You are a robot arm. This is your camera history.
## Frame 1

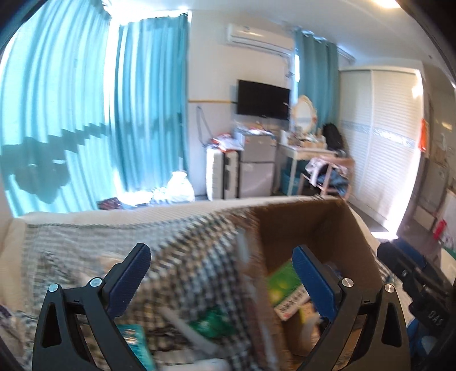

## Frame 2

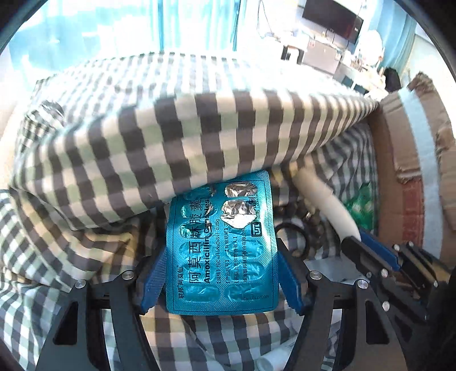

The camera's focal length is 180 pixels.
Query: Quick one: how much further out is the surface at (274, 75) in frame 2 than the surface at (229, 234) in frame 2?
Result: 5 inches
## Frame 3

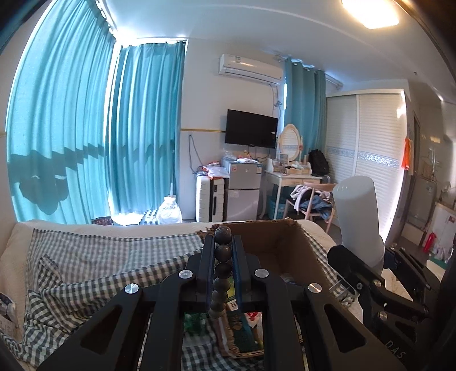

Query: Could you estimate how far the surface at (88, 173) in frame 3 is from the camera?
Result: 55 inches
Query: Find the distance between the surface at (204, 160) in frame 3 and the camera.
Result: 85 inches
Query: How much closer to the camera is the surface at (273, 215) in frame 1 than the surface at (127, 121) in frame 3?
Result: 61 inches
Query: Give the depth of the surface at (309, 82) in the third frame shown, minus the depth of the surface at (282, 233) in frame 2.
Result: 76 inches
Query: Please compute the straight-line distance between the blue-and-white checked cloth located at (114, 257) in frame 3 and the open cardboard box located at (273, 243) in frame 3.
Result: 18 inches
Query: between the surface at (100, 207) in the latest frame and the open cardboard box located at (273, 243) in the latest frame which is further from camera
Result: the surface at (100, 207) in the latest frame
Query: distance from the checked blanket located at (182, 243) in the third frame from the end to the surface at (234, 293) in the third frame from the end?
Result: 6 inches
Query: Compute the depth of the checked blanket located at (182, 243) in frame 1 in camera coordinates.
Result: 15 inches
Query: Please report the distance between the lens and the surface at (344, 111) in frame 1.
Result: 79 inches
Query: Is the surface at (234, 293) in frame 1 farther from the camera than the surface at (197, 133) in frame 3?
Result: no
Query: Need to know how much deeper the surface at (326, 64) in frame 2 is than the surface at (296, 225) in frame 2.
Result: 37 inches
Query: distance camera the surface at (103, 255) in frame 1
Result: 13 inches
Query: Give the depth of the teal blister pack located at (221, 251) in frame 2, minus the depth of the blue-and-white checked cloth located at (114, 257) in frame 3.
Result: -13 inches
